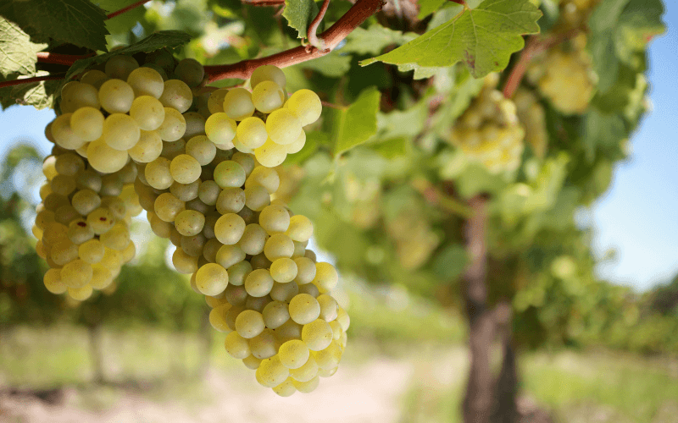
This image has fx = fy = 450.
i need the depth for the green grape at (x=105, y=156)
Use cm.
Estimated at 15.2 centimeters.
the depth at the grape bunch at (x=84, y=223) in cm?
18.2 centimeters or so.
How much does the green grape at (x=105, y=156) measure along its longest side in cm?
It's about 1.4 centimeters long.
